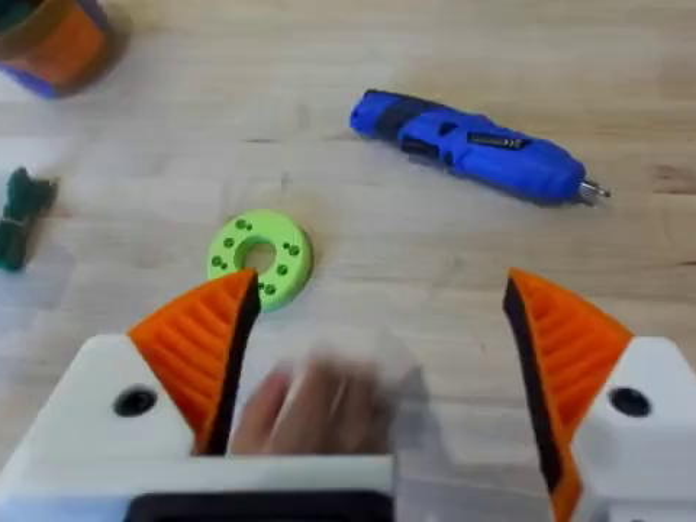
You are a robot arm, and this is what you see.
Camera distance of point <309, 293> (inches)? Digits only. Answer: 19.2
What's the camera depth reading for point <342, 80> (inches)? Digits only. Answer: 20.6
what is distance of point <413, 319> to the camera
[inches] Digits only. Answer: 18.4
Tell me how far into the scene point <612, 173> sits, measured from the camera. [inches] Digits only. Answer: 18.3
distance from camera to point <173, 181> (inches)? Digits only. Answer: 20.9
